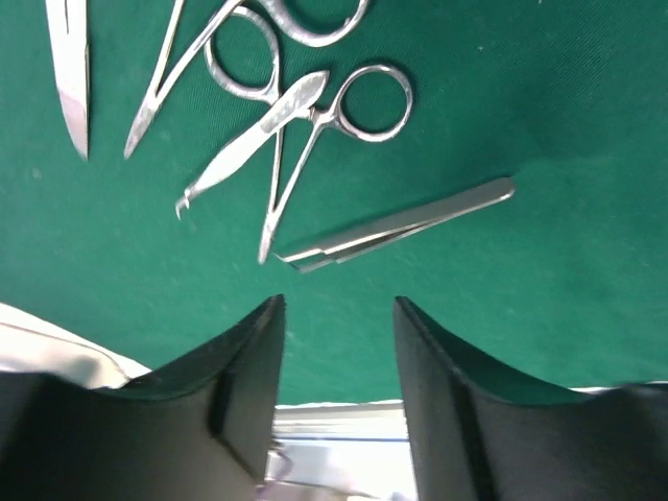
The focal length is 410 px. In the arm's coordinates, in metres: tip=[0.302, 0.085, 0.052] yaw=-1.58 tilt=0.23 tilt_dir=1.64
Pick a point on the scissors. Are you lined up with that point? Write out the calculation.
Scissors: at (75, 39)
Spot straight below the gripper: (361, 224)
Error right in the picture: about -0.095 m
Error up in the picture: about 0.070 m
Picture right, in the arm's axes = (cos(yaw), sin(yaw)) = (cos(-1.58), sin(-1.58)) = (-0.009, -1.000)
Picture up, in the arm's axes = (-sin(yaw), cos(yaw)) = (1.000, -0.009)
Move = error right * picture right + error up * picture up = -0.095 * (-0.009, -1.000) + 0.070 * (1.000, -0.009) = (0.071, 0.094) m
New position = tip + move = (0.302, 0.085) + (0.071, 0.094) = (0.373, 0.179) m
Length of the move = sqrt(0.071^2 + 0.094^2) = 0.118 m
Lined up (within 0.02 m)? 0.118 >= 0.02, so no
